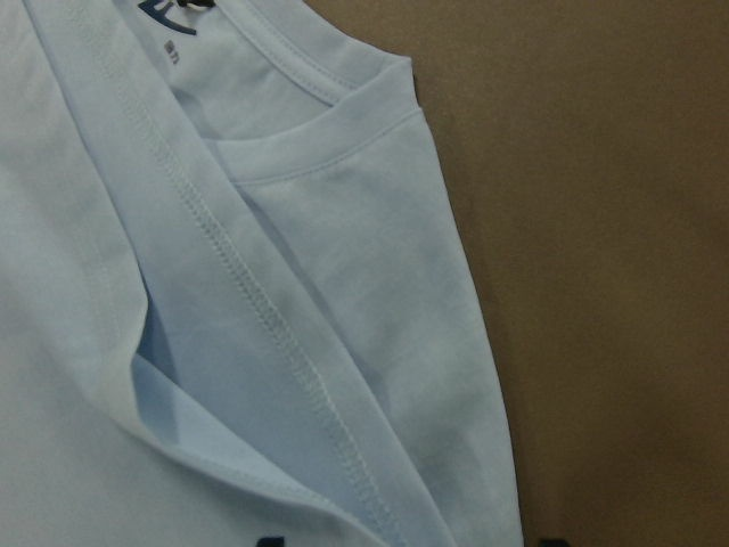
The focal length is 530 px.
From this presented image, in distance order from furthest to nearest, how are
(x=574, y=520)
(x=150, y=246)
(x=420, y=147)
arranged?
(x=150, y=246) → (x=420, y=147) → (x=574, y=520)

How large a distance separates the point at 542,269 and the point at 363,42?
10.2cm

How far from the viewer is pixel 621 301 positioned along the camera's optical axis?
15.6cm

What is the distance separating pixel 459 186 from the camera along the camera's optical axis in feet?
0.567

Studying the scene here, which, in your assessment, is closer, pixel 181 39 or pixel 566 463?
pixel 566 463

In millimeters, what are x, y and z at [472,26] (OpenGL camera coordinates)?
(36, 84, -180)

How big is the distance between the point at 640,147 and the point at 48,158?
8.73 inches

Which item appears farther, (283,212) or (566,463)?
(283,212)

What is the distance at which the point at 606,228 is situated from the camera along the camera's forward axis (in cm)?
16.0

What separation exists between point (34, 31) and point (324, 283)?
17.7cm

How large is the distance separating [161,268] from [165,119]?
5.9cm

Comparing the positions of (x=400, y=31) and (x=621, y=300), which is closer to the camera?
(x=621, y=300)

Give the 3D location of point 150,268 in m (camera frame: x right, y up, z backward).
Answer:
(-0.080, 0.001, -0.196)

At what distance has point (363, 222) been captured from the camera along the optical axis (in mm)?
178

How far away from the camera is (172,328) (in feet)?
0.624

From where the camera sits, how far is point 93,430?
7.59 inches

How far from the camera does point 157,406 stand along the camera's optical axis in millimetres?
185

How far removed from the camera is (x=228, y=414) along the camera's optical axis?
7.11 inches

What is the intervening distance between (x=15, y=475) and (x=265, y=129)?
0.161 meters

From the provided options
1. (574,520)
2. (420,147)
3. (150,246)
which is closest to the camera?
(574,520)

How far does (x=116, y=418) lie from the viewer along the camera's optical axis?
0.617ft

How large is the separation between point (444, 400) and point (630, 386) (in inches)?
2.11

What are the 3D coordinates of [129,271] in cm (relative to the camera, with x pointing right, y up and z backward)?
(-8.9, 0.0, -19.8)
